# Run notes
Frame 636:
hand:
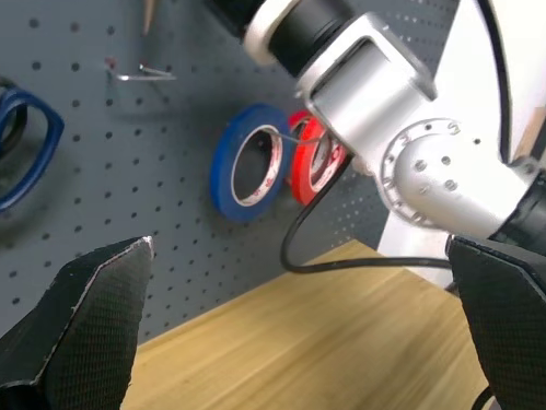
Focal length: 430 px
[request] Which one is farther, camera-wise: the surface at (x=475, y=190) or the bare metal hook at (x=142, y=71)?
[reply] the bare metal hook at (x=142, y=71)
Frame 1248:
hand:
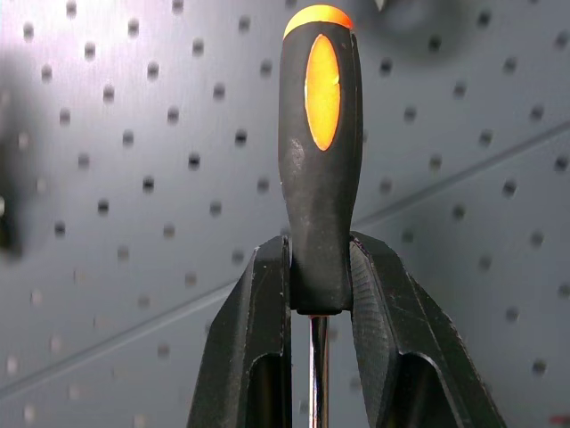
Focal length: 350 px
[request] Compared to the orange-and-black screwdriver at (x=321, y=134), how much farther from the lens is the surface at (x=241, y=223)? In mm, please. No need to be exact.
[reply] about 100 mm
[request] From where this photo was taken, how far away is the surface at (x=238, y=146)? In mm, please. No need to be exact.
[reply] about 192 mm
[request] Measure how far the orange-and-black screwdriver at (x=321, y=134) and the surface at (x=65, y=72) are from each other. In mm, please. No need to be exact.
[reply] about 187 mm
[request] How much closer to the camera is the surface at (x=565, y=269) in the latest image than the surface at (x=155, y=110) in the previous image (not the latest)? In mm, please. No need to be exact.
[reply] 167 mm
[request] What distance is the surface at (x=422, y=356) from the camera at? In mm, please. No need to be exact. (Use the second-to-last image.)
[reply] about 518 mm
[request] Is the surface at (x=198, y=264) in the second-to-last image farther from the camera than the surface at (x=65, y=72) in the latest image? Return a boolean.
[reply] true
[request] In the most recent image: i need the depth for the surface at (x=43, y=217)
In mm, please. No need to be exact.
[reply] about 199 mm
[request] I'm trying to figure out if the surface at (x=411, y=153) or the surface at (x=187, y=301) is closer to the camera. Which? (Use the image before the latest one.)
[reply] the surface at (x=411, y=153)
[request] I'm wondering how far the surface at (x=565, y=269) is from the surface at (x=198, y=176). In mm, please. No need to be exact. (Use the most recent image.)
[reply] about 195 mm
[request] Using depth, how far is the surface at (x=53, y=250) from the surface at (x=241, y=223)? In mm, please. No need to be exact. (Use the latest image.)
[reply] about 110 mm
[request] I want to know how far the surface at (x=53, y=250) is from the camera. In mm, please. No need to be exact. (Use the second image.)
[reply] about 198 mm
